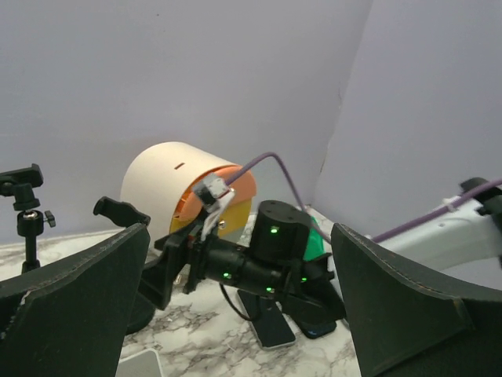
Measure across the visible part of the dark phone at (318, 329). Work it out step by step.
Actual span: about 6.9 cm
Edges: (299, 329), (333, 330)
Apparent span = sqrt((333 - 299)^2 + (330 - 329)^2) = 34 px
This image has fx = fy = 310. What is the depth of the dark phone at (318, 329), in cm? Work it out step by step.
Distance from the camera = focal length * actual span / apparent span = 310 * 6.9 / 34 = 62.9 cm
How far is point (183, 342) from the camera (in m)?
0.512
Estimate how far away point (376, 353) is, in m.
0.096
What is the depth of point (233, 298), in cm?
62.9
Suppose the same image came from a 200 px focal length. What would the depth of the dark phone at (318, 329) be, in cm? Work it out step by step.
Distance from the camera = focal length * actual span / apparent span = 200 * 6.9 / 34 = 40.6 cm
